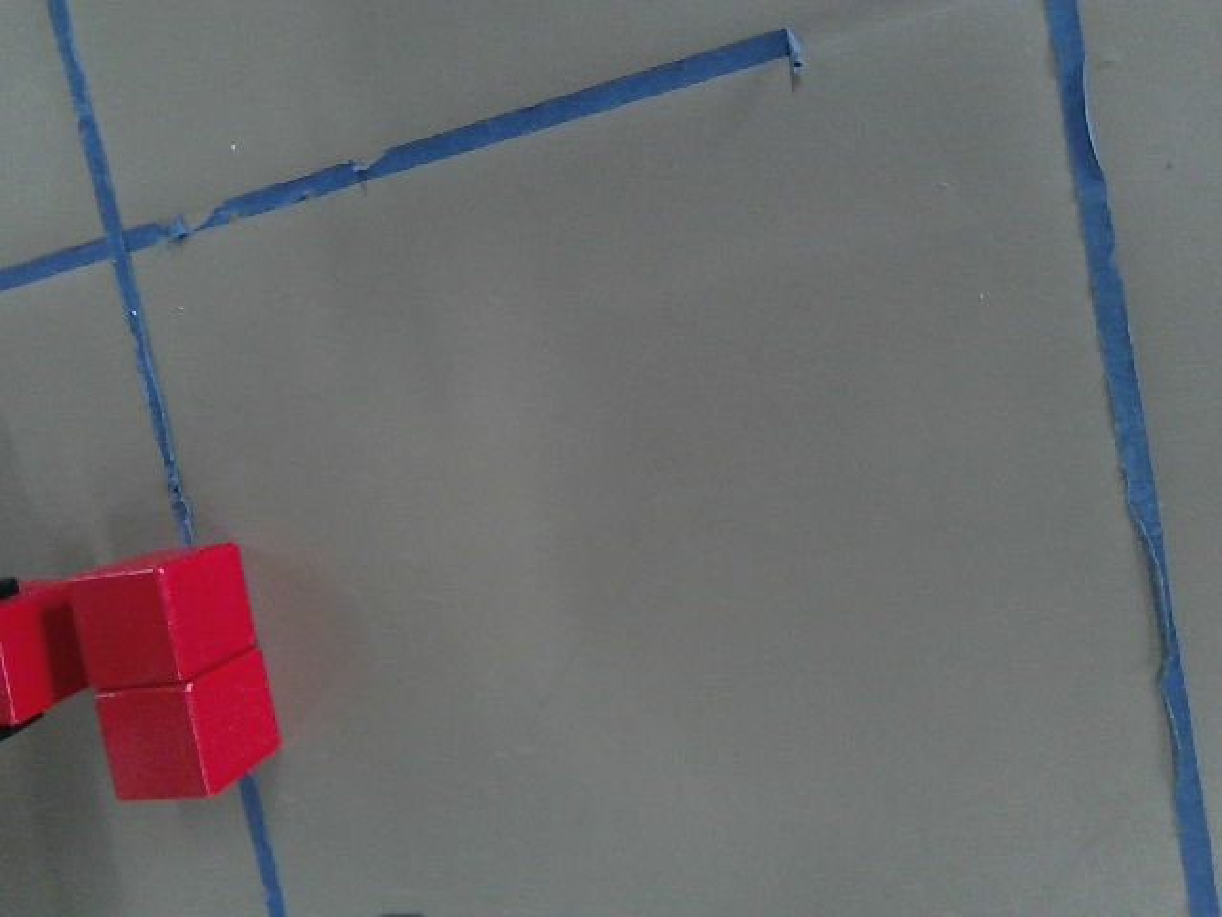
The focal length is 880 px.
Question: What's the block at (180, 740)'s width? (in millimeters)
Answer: About 47 mm.

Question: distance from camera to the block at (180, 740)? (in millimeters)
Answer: About 364 mm.

